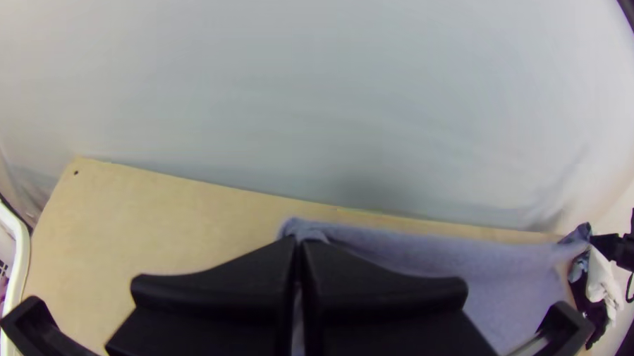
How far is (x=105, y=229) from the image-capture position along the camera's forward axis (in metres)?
0.165

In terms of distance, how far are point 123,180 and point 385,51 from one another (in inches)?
11.15

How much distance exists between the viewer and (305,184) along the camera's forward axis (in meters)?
0.267

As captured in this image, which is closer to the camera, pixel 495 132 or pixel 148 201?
pixel 148 201

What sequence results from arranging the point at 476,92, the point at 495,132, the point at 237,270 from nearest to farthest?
the point at 237,270 → the point at 476,92 → the point at 495,132

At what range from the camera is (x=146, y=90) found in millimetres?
164

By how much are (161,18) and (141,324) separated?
18.8 centimetres

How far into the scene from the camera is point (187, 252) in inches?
7.26

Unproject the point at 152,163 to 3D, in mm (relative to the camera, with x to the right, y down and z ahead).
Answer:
(-184, -16, 229)

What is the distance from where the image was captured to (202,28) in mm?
136

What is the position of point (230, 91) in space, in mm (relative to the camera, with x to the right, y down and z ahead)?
(-68, -70, 179)

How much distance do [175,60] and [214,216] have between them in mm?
145

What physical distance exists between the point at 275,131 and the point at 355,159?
3.39 inches

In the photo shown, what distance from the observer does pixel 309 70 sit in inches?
6.75

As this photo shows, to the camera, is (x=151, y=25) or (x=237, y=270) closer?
(x=237, y=270)

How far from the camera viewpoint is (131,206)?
19.1 centimetres

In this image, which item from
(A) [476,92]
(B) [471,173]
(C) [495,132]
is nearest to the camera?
(A) [476,92]

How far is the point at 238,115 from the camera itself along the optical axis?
198 millimetres

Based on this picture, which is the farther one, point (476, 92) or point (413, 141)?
point (413, 141)

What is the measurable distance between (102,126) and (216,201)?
0.158m

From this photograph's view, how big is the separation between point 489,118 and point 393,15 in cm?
15.6

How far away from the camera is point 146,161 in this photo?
22.4 cm

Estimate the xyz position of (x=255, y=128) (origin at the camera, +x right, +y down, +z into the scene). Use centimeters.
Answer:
(-5.4, -4.4, 21.0)
